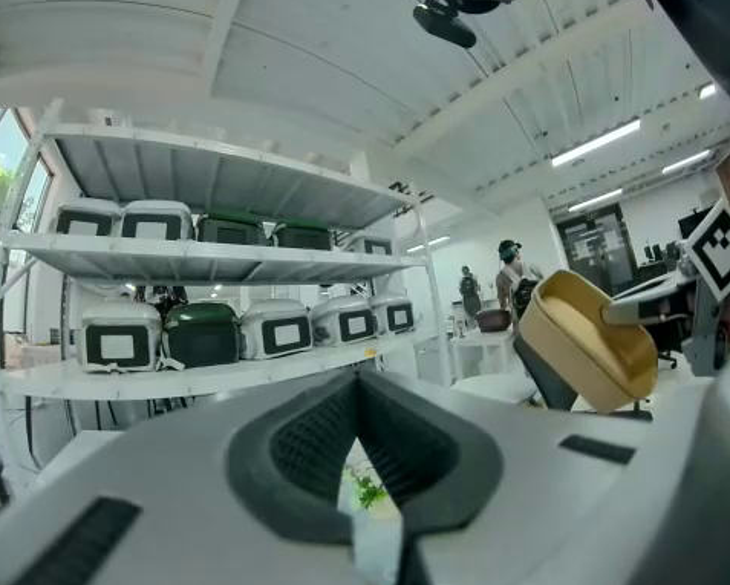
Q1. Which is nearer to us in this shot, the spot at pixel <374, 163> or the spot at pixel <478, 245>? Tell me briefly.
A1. The spot at pixel <374, 163>.

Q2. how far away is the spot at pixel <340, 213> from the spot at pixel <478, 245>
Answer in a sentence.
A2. I get 3.89 m.

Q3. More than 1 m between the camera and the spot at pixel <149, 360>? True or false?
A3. False

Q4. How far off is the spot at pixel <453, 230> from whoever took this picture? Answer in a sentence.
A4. I'd say 4.79 m.

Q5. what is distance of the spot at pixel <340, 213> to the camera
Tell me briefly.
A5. About 1.47 m from the camera.

